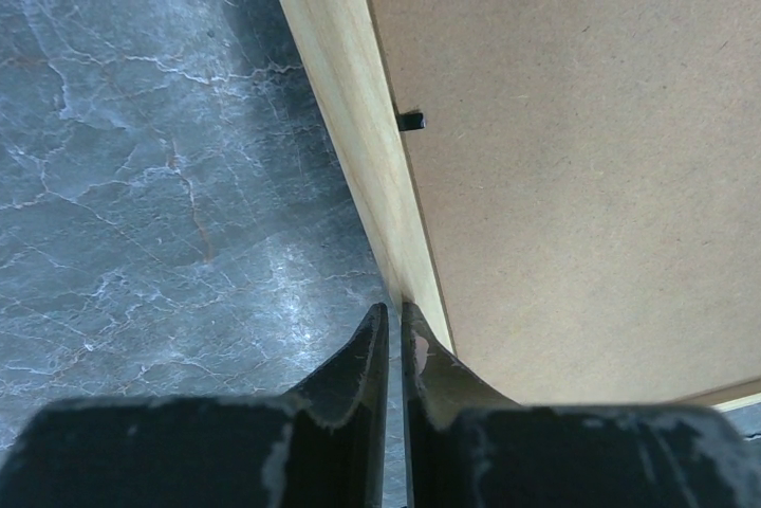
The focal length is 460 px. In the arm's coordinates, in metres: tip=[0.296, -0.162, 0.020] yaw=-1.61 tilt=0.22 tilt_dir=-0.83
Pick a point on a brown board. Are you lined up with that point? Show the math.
Brown board: at (624, 152)
Where the gripper would land: (387, 283)
Error right in the picture ≈ 0.069 m
Error up in the picture ≈ 0.048 m
Picture right, in the arm's axes = (cos(yaw), sin(yaw)) = (cos(-1.61), sin(-1.61)) = (-0.039, -0.999)
Picture up, in the arm's axes = (-sin(yaw), cos(yaw)) = (0.999, -0.039)
Move = error right × picture right + error up × picture up = 0.069 × (-0.039, -0.999) + 0.048 × (0.999, -0.039) = (0.045, -0.071) m
Goal = tip + move = (0.296, -0.162) + (0.045, -0.071) = (0.341, -0.233) m
Length of the move = √(0.045² + (-0.071)²) = 0.084 m
Lined up (within 0.02 m)? 0.084 ≥ 0.02, so no
